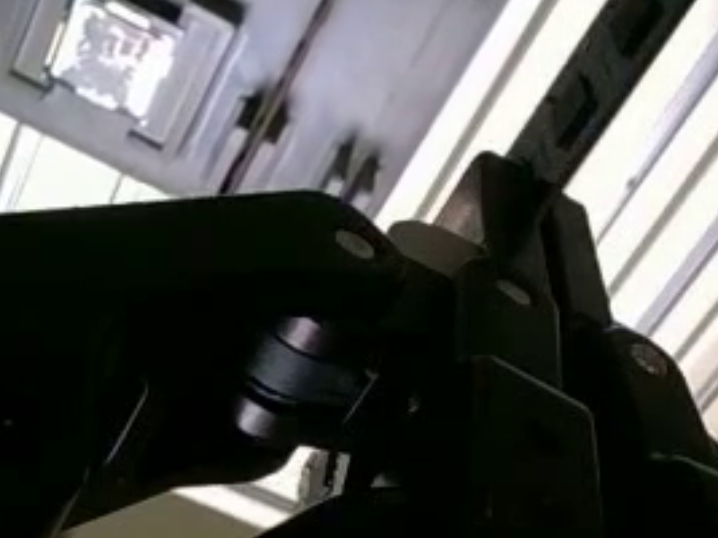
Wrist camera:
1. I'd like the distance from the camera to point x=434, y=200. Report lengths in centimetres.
38.4 centimetres
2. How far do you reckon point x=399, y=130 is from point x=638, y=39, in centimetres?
22.2 centimetres
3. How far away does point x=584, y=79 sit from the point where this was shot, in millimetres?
154 millimetres
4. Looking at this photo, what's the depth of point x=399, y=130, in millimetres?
367 millimetres
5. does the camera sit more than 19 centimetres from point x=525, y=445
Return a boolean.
False
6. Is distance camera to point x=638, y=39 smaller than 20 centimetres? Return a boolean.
True
